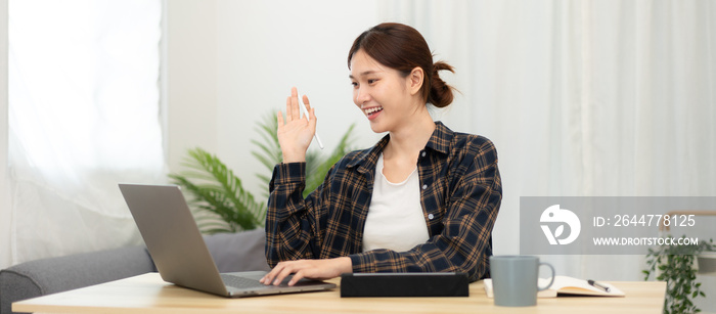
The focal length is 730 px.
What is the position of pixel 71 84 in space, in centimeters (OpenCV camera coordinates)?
(-107, -27, 273)

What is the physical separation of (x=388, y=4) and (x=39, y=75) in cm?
151

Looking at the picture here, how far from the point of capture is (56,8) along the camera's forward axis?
8.77 feet

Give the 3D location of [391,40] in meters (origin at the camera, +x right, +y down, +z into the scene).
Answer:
(0.08, -0.30, 1.85)

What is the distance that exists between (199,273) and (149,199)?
162mm

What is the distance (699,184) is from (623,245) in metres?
0.40

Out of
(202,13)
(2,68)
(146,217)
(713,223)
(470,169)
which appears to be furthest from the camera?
(202,13)

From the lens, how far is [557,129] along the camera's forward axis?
10.3 ft

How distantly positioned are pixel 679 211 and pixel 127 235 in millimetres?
2220

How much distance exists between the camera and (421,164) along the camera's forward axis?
1.80 meters

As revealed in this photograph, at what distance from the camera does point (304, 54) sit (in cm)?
359

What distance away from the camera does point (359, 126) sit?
3475mm

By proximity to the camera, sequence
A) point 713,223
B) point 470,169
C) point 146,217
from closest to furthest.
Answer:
point 146,217, point 470,169, point 713,223

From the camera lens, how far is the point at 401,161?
1878mm

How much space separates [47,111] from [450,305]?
76.6 inches

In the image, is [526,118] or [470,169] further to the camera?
[526,118]

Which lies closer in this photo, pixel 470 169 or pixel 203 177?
pixel 470 169

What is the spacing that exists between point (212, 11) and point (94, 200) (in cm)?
129

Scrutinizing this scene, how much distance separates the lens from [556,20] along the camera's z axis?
315cm

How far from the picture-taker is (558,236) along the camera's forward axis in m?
3.16

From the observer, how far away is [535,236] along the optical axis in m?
3.16

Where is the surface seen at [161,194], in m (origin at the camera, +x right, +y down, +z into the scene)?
(-0.34, 0.07, 1.26)

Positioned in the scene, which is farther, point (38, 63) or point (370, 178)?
point (38, 63)
